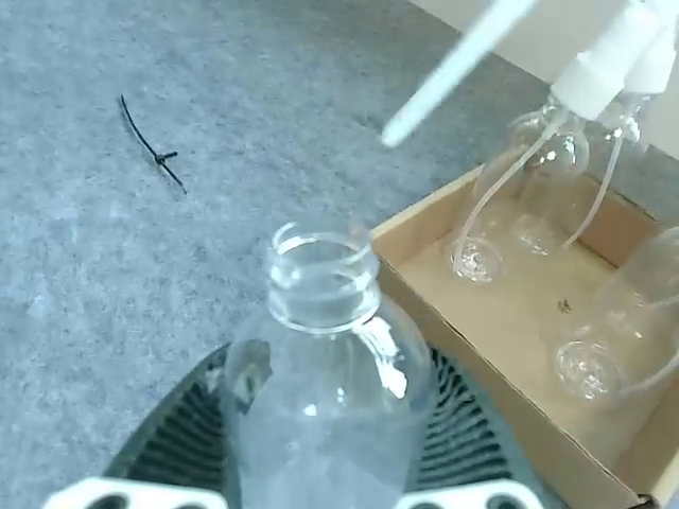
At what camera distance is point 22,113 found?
30.4 centimetres

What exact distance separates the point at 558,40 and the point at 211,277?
0.380 meters

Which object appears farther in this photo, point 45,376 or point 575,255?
point 575,255

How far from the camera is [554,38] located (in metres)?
0.435

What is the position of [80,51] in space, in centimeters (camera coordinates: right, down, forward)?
(-20.4, -15.3, 36.0)

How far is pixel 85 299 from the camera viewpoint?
0.225 m

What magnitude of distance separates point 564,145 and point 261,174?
0.177 metres

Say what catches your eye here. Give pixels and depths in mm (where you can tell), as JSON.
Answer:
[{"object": "box", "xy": [509, 306], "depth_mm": 262}, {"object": "black zip tie", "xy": [157, 158]}, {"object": "clear bottle", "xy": [324, 371]}]

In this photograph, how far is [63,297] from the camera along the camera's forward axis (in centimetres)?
22.4

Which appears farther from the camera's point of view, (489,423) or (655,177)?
(655,177)

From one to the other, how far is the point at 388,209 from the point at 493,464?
22.8 centimetres

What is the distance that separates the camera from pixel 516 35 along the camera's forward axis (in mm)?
459

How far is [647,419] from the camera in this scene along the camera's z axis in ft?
0.751

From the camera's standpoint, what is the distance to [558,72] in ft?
1.455

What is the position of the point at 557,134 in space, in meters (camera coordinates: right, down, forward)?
(0.089, -0.052, 0.207)

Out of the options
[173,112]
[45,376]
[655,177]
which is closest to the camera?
[45,376]

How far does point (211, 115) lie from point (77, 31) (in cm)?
15.1

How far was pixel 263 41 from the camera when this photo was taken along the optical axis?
0.415 m
